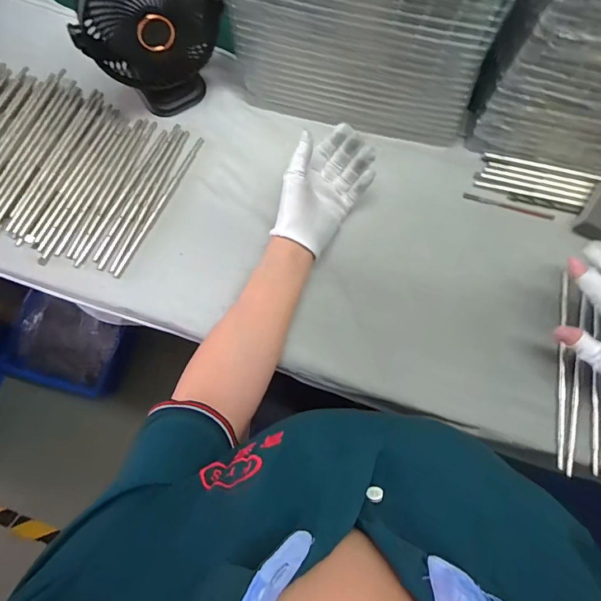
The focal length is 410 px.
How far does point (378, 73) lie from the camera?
0.468 metres

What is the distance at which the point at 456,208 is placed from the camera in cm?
50.4

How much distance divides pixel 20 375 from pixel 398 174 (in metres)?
1.166

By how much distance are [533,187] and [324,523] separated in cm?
47.6

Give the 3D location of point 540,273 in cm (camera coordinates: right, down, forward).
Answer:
(27.5, -3.1, 47.2)

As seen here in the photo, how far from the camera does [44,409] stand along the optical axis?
1.190 m

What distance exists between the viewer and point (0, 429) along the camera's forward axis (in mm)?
1166

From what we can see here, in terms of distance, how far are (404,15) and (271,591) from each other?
477 millimetres

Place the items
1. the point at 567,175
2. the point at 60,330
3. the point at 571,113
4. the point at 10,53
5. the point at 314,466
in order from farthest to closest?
the point at 60,330
the point at 10,53
the point at 567,175
the point at 571,113
the point at 314,466

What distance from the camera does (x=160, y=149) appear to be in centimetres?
54.6

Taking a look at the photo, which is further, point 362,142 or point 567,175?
point 567,175

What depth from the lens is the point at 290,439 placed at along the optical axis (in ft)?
1.010

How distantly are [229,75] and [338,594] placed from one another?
615 mm

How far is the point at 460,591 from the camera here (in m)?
0.173

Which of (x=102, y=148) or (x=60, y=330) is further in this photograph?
(x=60, y=330)

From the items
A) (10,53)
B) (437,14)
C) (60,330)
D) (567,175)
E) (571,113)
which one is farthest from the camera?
(60,330)

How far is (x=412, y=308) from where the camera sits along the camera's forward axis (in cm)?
49.2

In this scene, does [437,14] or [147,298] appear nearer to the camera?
[437,14]

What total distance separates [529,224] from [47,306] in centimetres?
114.8

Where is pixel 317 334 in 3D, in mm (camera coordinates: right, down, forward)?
(19, 39, 468)

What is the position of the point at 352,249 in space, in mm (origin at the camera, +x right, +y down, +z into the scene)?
(63, -61, 493)

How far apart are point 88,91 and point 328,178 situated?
14.76 inches

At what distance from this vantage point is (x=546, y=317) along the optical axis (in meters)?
0.457
